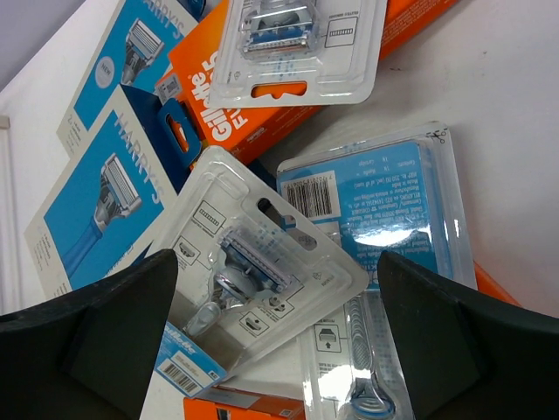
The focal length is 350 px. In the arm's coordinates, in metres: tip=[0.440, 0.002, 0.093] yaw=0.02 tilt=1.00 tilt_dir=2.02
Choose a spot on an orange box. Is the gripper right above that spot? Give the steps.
Orange box: pixel (224, 402)
Going straight down, the gripper lands at: (301, 246)
Gap right in the image ≈ -0.085 m
Gap up in the image ≈ -0.123 m
Image right, in the arm's axes = (cos(yaw), sin(yaw)) = (cos(0.02), sin(0.02)) = (1.000, 0.020)
Image up, in the arm's axes = (-sin(yaw), cos(yaw)) = (-0.020, 1.000)
Move = gap right × image right + gap up × image up = -0.085 × (1.000, 0.020) + (-0.123) × (-0.020, 1.000) = (-0.083, -0.125) m
Target = tip + move = (0.440, 0.002) + (-0.083, -0.125) = (0.357, -0.123) m
Distance to move = √((-0.083)² + (-0.125)²) = 0.150 m
Lined up (within 0.02 m)? 0.150 ≥ 0.02, so no
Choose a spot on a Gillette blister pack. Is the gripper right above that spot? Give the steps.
Gillette blister pack: pixel (146, 28)
Going straight down, the gripper lands at: (301, 246)
Gap right in the image ≈ -0.161 m
Gap up in the image ≈ 0.168 m
Image right, in the arm's axes = (cos(yaw), sin(yaw)) = (cos(0.02), sin(0.02)) = (1.000, 0.020)
Image up, in the arm's axes = (-sin(yaw), cos(yaw)) = (-0.020, 1.000)
Move = gap right × image right + gap up × image up = -0.161 × (1.000, 0.020) + 0.168 × (-0.020, 1.000) = (-0.164, 0.165) m
Target = tip + move = (0.440, 0.002) + (-0.164, 0.165) = (0.276, 0.167) m
Distance to move = √((-0.164)² + 0.165²) = 0.233 m
Lined up (within 0.02 m)? 0.233 ≥ 0.02, so no
